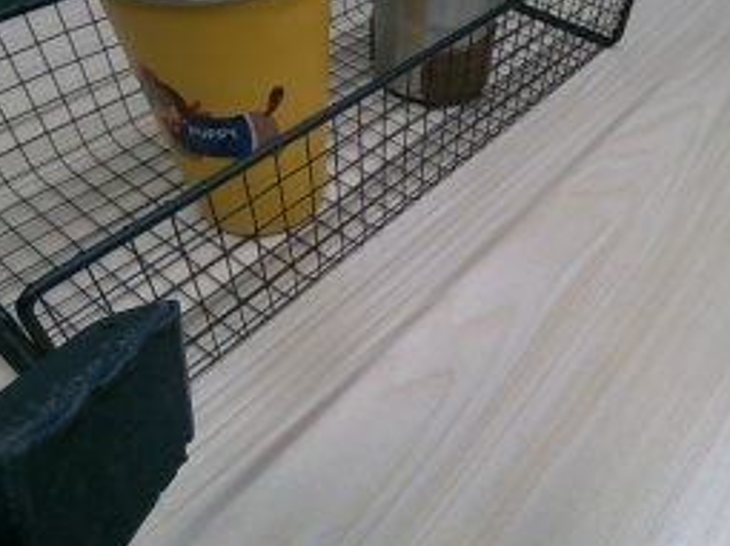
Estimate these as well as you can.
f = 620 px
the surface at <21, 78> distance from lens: 356mm
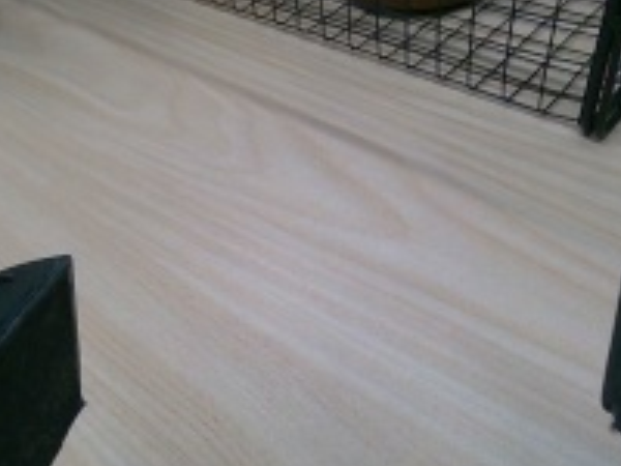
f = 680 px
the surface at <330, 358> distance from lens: 169mm
